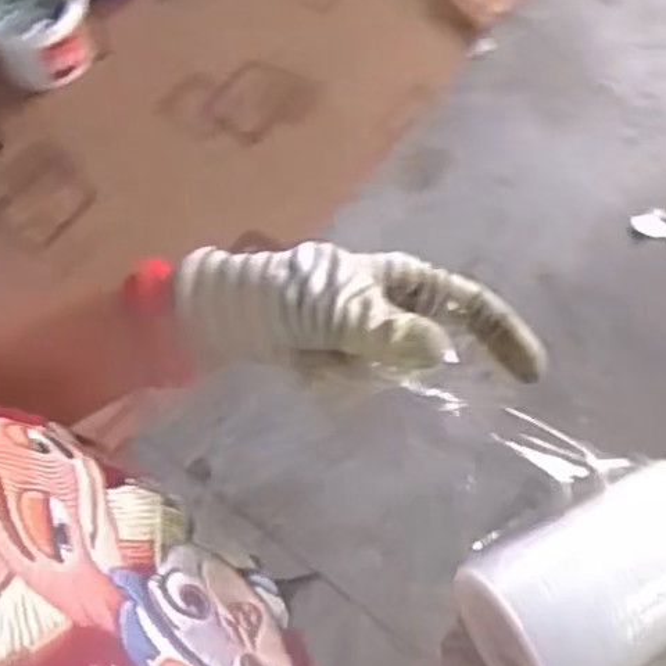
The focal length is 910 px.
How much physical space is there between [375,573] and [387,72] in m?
0.980

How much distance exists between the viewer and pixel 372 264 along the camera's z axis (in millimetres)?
408

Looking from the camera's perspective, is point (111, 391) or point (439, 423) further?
point (439, 423)

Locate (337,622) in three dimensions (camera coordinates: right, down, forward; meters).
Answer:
(0.008, 0.454, 1.431)

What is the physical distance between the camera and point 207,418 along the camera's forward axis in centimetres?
152.2

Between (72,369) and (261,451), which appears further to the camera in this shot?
(261,451)

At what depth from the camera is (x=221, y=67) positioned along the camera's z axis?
177.7 cm

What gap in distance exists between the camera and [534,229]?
5.607 feet

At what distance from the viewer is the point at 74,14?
1.634 metres

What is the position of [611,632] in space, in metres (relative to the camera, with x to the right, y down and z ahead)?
(0.106, 0.114, 0.344)

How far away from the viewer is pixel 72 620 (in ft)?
0.989

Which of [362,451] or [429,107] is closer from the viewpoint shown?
[362,451]

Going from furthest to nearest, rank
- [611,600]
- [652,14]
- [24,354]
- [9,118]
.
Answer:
[652,14] → [9,118] → [24,354] → [611,600]

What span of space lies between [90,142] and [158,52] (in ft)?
0.764

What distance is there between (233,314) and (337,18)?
1.560 metres

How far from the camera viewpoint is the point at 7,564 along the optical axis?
0.295 meters

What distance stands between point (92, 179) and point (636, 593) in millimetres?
1512

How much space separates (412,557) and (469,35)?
1.045 meters

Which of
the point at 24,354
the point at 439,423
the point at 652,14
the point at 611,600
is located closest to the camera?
the point at 611,600

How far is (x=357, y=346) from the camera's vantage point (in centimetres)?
39.1

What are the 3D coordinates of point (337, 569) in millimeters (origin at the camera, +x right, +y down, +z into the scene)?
(8, 377, 1454)

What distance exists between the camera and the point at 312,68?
178.9 cm

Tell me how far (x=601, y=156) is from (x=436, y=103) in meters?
0.338
